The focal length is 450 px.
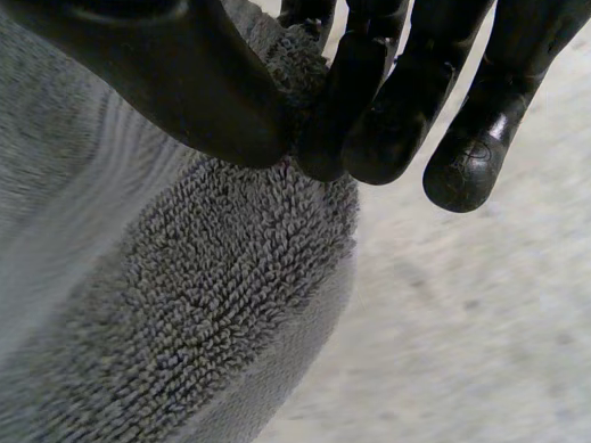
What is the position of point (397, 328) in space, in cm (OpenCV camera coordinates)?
(11.4, 11.9, 49.5)

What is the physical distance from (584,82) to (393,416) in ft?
1.585

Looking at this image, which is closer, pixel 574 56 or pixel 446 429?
pixel 446 429

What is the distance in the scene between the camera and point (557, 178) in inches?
21.19

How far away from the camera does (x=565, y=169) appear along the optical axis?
540mm

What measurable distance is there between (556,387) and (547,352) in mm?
39

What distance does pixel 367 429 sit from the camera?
47.2cm

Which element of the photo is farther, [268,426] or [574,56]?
[574,56]

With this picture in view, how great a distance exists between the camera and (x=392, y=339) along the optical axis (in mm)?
492

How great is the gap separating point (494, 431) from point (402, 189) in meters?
0.285

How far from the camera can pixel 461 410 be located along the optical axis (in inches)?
18.81

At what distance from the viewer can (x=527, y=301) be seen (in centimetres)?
50.9

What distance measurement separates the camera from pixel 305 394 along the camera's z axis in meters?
0.478

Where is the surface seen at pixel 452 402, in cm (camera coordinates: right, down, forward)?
(17.1, 19.7, 48.0)

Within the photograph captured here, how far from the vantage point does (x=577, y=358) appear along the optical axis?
49.5cm

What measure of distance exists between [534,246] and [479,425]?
214 mm
